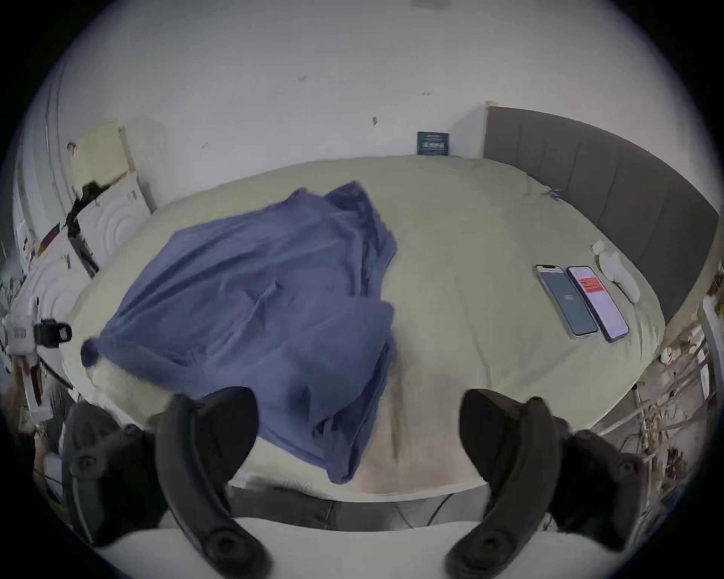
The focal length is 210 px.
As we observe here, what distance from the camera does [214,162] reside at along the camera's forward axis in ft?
3.079

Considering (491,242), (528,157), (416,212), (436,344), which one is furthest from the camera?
(528,157)

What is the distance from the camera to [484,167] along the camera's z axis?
701 mm

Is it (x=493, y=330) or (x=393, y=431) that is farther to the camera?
(x=493, y=330)

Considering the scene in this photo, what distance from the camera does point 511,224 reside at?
0.387 metres

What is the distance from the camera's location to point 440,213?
442 mm

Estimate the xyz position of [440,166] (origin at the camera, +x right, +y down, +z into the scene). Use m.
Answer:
(0.316, -0.500, 0.737)

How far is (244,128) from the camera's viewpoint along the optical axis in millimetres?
835

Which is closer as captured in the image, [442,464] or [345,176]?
[442,464]

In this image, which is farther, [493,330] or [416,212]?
[416,212]

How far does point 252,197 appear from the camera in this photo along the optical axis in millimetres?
718

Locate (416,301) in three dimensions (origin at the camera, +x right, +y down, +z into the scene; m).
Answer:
(0.074, 0.015, 0.284)

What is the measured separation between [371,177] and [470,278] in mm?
541

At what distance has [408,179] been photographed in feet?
2.077

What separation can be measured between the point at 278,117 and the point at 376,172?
675 millimetres

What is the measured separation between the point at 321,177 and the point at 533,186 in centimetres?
77.6

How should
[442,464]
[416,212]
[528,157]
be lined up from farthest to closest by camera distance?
[528,157] → [416,212] → [442,464]

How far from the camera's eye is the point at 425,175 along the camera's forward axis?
65.3 cm

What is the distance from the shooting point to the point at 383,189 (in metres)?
0.578

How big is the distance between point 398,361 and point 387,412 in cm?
5.9

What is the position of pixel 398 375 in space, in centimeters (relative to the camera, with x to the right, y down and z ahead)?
(3.9, 9.3, 21.8)

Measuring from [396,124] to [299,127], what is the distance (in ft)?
1.646

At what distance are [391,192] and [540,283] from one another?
17.11 inches
